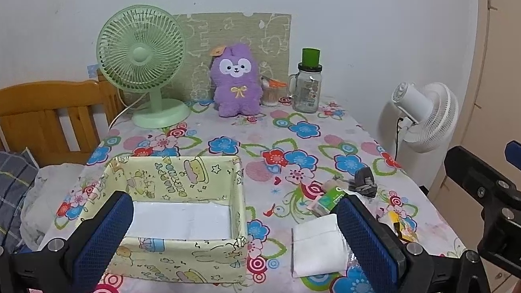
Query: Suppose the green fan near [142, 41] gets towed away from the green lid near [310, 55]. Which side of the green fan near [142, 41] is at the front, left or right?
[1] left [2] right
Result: 1
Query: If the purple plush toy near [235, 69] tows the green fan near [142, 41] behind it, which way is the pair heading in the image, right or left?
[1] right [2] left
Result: 1
